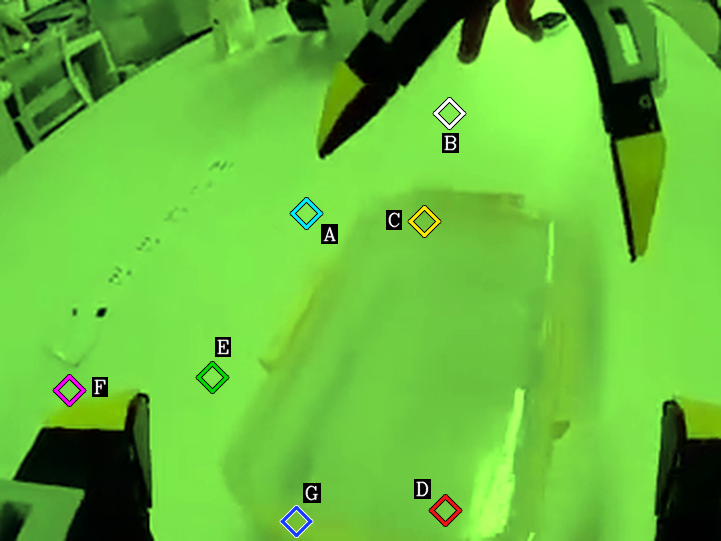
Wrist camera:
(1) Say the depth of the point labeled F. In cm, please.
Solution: around 26.8 cm
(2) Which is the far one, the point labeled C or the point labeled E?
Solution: the point labeled C
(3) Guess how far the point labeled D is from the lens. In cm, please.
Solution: around 18.3 cm
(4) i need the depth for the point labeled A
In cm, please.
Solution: around 36.4 cm
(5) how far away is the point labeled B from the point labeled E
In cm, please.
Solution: around 35.5 cm
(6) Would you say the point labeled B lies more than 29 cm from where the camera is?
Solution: yes
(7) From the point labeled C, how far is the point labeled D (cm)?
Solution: around 21.1 cm
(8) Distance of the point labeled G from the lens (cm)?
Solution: around 19.1 cm
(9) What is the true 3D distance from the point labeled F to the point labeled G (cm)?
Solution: around 20.0 cm
